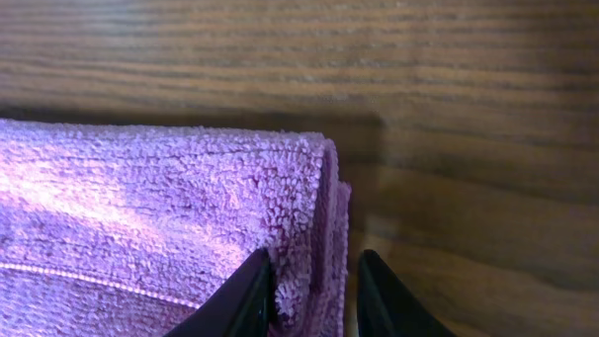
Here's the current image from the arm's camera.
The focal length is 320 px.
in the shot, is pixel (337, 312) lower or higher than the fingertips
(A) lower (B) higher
A
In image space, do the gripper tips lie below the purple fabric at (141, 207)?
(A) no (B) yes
B
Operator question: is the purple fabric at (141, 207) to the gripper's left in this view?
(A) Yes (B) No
A
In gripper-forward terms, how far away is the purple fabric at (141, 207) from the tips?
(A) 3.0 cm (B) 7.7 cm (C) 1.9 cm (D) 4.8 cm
A
